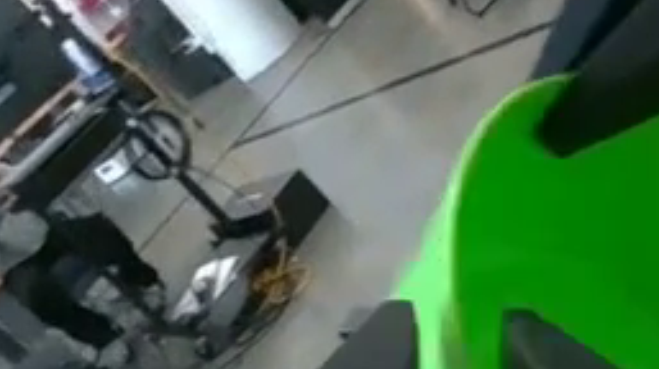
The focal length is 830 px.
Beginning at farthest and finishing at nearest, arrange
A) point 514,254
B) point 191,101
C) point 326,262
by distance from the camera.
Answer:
point 191,101 → point 326,262 → point 514,254

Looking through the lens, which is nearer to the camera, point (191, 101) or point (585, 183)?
point (585, 183)

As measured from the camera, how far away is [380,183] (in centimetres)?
330.5

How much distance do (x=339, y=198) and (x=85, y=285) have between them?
1094 mm

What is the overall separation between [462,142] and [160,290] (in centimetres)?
141.8

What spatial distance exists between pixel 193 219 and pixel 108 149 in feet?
2.66

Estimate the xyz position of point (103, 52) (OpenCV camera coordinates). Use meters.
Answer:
(-0.806, -0.474, 3.059)

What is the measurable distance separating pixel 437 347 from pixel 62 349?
2.77m

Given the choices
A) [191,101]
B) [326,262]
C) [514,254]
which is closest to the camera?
[514,254]

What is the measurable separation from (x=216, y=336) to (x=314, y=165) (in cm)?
115.6

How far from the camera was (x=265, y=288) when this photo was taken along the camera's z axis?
126.17 inches

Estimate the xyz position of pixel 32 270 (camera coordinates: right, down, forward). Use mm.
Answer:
(-1166, 340, 3351)

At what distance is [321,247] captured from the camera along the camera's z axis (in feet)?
10.67

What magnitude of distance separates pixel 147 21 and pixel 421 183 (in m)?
2.62

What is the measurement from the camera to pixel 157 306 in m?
3.46

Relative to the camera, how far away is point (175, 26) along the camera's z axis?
5.24m

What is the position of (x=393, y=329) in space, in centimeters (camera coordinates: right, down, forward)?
(0.8, 1.7, 9.7)

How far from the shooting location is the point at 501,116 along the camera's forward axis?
0.15 m

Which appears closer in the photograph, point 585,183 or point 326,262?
point 585,183

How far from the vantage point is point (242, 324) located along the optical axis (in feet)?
10.42

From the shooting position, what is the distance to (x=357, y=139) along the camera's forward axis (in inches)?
152.60

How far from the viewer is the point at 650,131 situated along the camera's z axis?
172 mm

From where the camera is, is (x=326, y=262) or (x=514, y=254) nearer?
(x=514, y=254)
